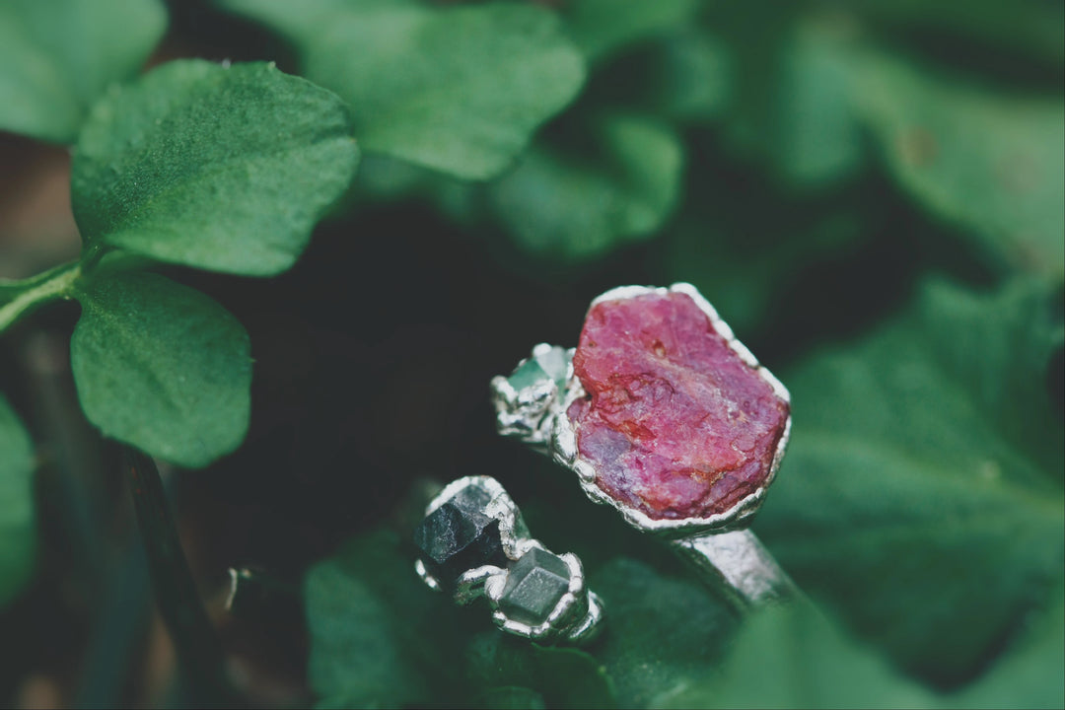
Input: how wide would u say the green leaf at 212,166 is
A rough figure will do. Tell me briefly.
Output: I'd estimate 10 mm.
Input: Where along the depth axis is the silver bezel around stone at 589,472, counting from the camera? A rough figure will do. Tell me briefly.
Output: Roughly 68 mm from the viewpoint.
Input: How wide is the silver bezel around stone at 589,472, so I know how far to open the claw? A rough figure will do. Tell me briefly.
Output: Somewhere near 12 mm.
